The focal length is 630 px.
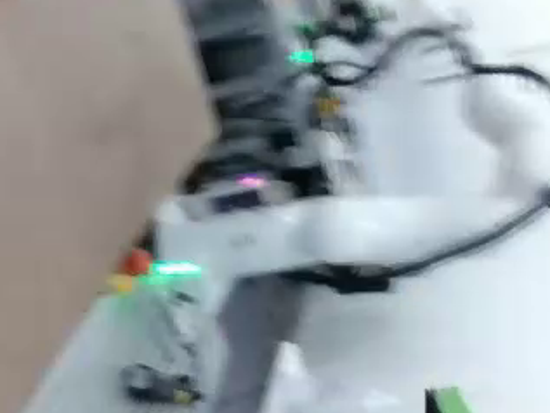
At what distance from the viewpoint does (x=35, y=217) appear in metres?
0.680

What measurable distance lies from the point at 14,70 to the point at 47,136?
0.094m

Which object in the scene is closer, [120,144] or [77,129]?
[77,129]

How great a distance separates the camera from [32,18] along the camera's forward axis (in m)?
0.724

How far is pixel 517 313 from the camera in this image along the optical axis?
309.3cm

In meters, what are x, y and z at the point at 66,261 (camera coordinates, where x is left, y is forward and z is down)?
(0.254, 0.740, 0.066)

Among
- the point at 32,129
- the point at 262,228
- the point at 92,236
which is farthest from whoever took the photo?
the point at 262,228

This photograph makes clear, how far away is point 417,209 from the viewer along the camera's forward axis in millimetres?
1140

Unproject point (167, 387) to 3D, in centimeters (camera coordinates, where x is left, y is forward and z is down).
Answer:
(18.7, 106.4, 31.9)

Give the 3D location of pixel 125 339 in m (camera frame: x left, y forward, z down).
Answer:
(0.253, 1.037, 0.226)

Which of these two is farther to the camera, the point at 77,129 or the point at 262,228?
the point at 262,228

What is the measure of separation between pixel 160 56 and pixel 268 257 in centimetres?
44.3

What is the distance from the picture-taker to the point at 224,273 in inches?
49.53

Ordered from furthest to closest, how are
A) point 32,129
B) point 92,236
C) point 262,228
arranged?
point 262,228, point 92,236, point 32,129

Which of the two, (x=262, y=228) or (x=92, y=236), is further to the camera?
(x=262, y=228)

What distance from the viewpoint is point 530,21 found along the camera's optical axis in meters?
3.493

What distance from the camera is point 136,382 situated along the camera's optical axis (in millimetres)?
1012

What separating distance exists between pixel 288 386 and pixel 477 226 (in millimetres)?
649

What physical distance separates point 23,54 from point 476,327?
9.397 feet

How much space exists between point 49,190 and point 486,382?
250.6cm

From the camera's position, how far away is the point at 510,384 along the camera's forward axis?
8.736ft

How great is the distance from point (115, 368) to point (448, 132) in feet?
10.630

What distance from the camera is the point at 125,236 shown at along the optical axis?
91.5 cm
